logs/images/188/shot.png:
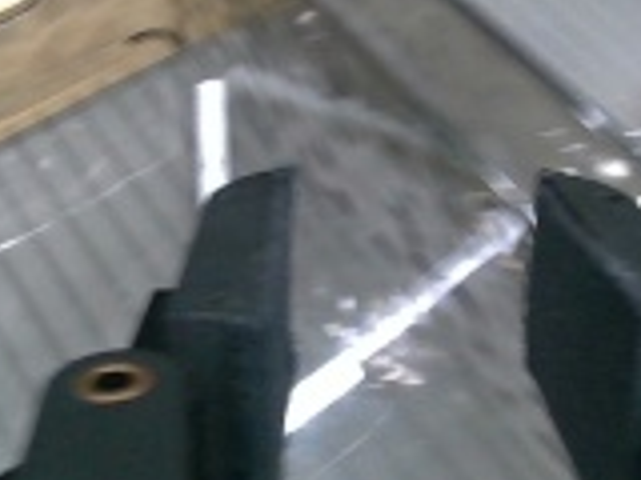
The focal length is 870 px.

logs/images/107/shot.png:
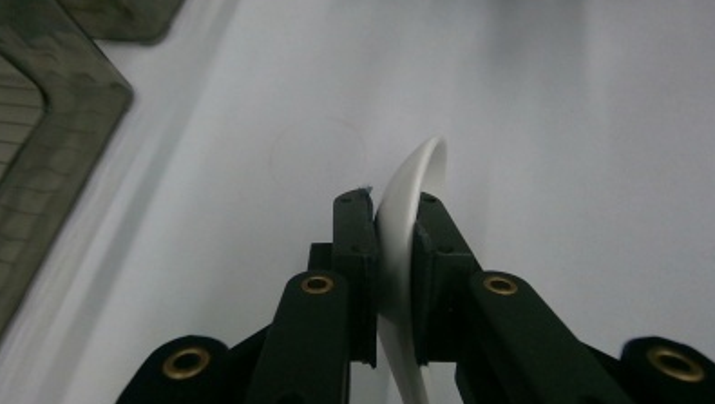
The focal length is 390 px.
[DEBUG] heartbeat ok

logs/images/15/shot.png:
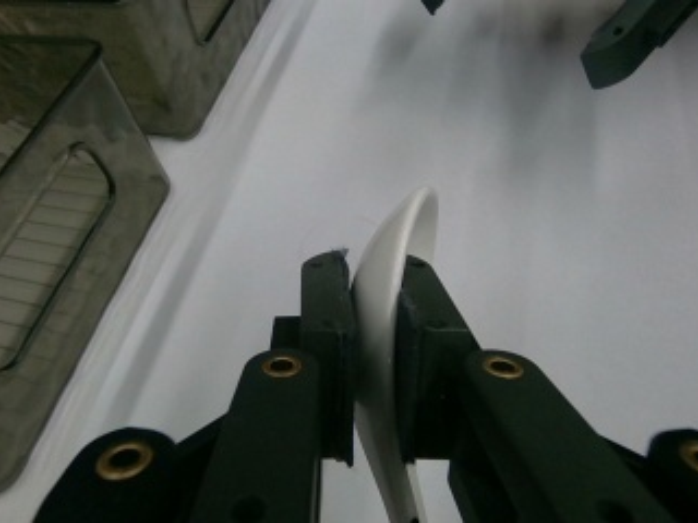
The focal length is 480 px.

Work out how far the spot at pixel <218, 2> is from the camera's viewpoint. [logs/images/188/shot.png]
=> 233 millimetres.
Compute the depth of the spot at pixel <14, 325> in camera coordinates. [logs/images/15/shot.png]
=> 194 millimetres.
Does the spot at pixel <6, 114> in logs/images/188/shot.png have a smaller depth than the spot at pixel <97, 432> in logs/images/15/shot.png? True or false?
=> False.
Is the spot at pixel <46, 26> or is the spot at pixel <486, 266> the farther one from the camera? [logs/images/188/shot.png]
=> The spot at pixel <46, 26>.
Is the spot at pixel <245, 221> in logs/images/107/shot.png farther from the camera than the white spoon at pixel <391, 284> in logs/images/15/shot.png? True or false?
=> True.
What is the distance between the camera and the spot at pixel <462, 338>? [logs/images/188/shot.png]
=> 212 millimetres.
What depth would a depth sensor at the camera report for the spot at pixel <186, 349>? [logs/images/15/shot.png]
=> 187 millimetres.
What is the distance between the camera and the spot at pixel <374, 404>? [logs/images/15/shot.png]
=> 84 millimetres.
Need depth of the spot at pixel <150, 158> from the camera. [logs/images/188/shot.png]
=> 253 millimetres.
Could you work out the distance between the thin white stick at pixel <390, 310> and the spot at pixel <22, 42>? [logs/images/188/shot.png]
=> 129 millimetres.
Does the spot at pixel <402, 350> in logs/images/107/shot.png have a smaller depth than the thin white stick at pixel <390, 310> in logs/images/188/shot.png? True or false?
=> True.
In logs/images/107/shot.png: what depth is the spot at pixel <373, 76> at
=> 176 millimetres.
